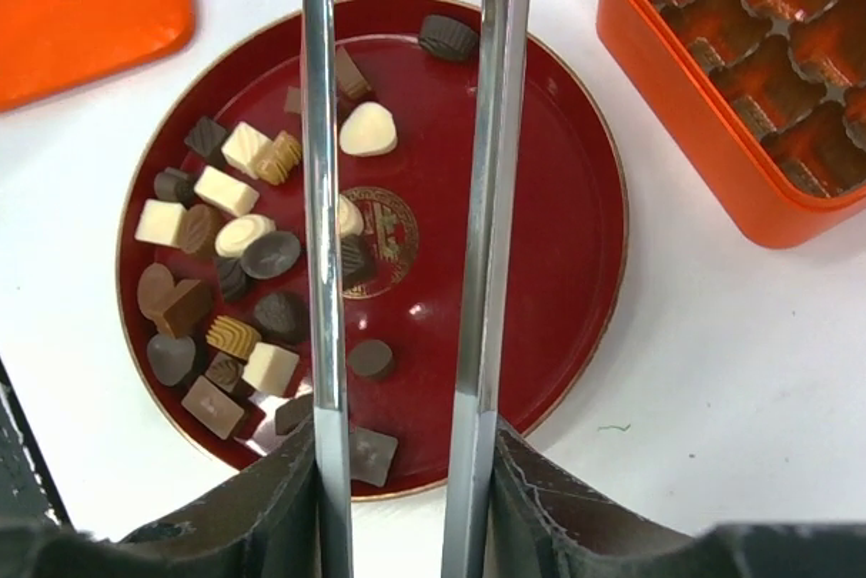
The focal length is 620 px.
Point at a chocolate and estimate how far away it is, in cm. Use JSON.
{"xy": [218, 413], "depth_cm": 35.4}
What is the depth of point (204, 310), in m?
0.372
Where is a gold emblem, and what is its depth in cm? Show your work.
Pixel: (390, 224)
Opposite edges: (380, 189), (380, 293)
Span in pixels = 293 - 189 = 104 px
Physical span ≈ 6.5 cm
Depth = focal length · physical span / span in pixels = 620 · 6.5 / 104 = 38.8 cm
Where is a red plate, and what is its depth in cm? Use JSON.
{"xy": [407, 186], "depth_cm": 37.1}
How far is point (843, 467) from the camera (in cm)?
30.2
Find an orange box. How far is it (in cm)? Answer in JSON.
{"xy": [815, 117], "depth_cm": 29.4}
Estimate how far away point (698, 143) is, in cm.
32.5
